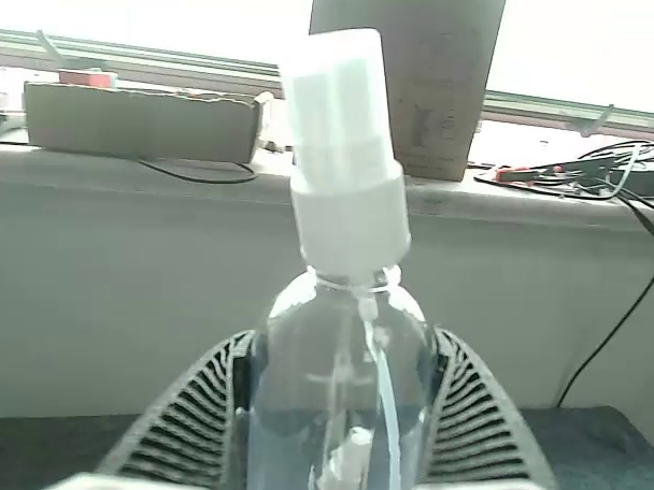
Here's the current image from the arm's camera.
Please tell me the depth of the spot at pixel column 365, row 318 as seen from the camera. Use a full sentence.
The depth of the spot at pixel column 365, row 318 is 9.8 cm.

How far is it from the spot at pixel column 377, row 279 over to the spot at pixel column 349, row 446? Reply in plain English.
Straight-line distance, the spot at pixel column 377, row 279 to the spot at pixel column 349, row 446: 3.5 cm.

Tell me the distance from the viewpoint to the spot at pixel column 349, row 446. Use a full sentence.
Looking through the camera, the spot at pixel column 349, row 446 is about 10.0 cm away.

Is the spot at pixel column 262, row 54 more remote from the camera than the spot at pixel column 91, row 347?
Yep

